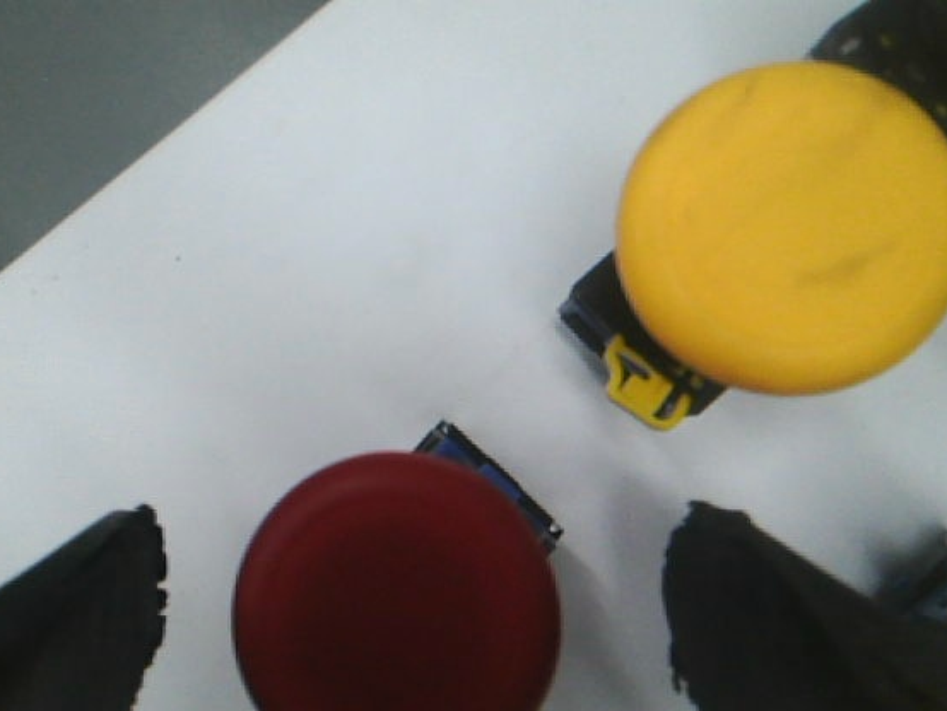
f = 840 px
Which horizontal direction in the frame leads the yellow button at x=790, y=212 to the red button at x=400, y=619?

left

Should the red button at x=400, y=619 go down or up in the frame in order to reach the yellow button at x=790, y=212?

up

